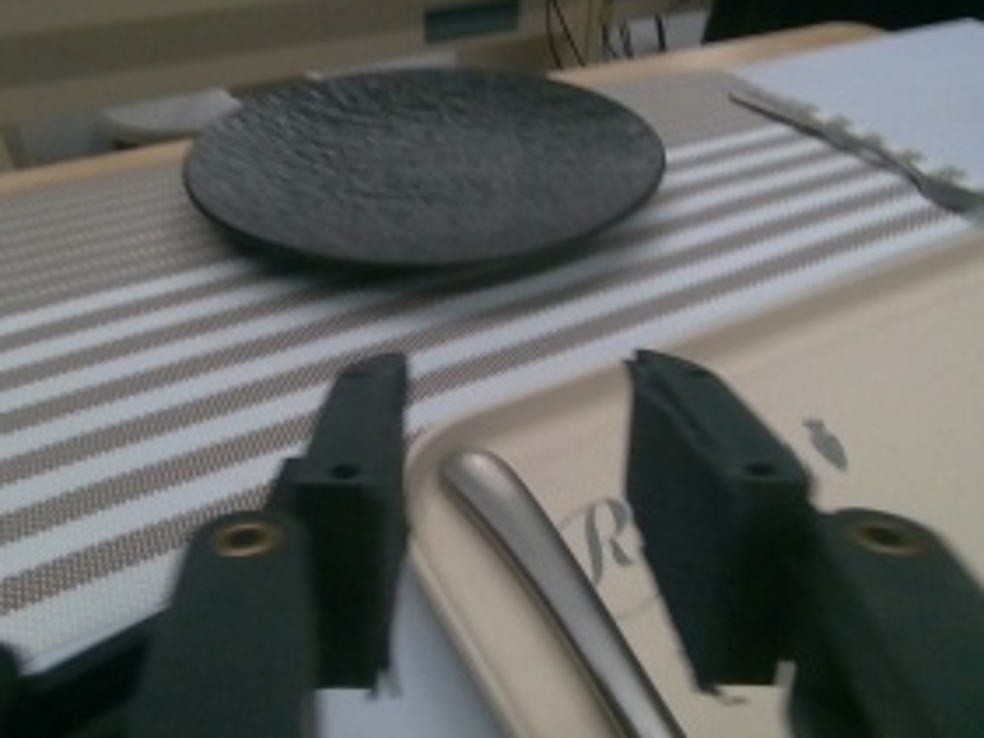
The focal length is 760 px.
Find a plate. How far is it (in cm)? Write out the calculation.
Location: (400, 169)
Opposite edges: (187, 169), (663, 169)
Size in the image = 663 - 187 = 476 px
Physical size ≈ 19.6 cm
Distance from the camera = focal length * physical size / size in the image = 760 * 19.6 / 476 = 31.3 cm
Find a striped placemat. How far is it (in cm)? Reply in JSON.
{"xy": [124, 355], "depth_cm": 25.2}
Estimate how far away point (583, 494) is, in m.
0.200
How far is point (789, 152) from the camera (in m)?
0.379
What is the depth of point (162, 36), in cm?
124.3
